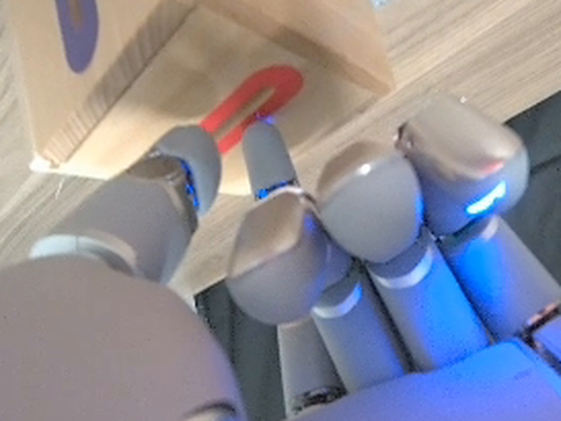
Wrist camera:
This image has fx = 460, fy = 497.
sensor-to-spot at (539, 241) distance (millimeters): 450
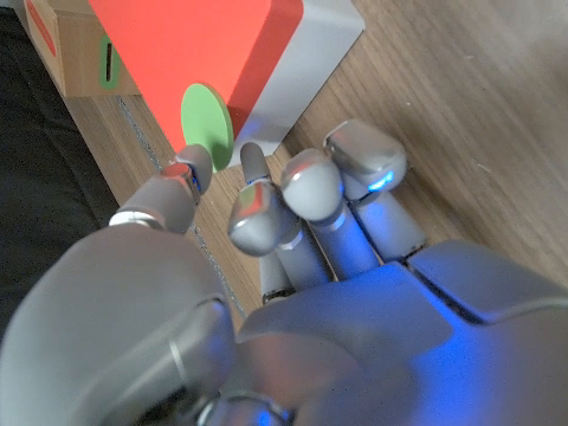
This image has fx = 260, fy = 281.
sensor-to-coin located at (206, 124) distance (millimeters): 148
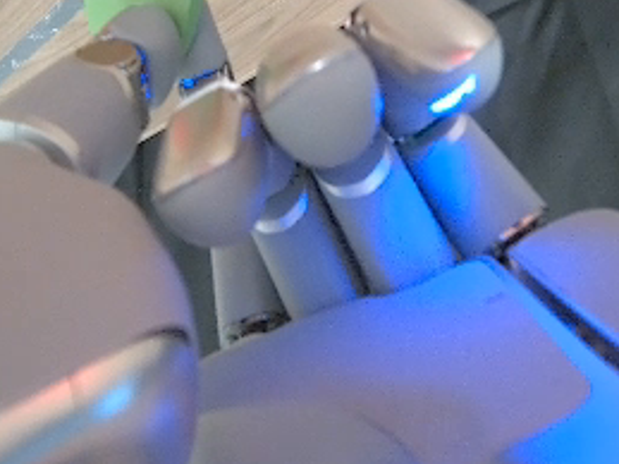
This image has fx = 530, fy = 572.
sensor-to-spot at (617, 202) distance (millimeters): 455
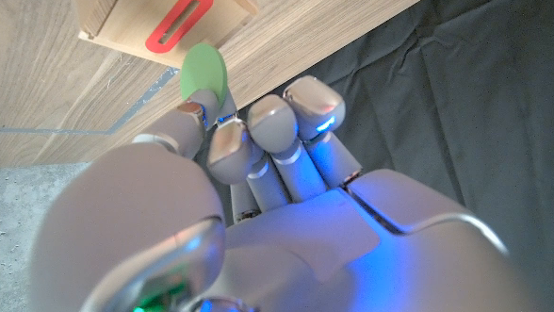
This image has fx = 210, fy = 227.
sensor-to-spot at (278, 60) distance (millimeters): 415
